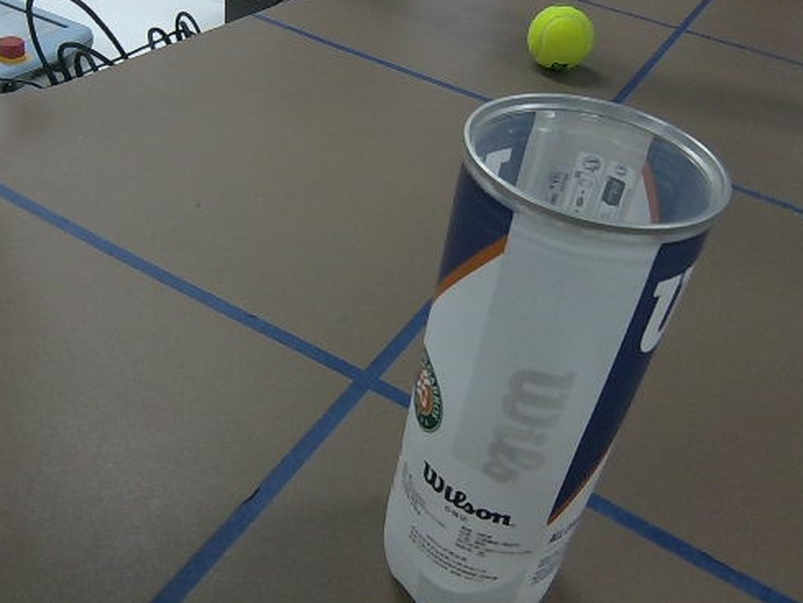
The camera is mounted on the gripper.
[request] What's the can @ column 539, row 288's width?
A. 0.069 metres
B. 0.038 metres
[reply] A.
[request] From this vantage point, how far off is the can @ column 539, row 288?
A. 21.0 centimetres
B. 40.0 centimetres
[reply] A.
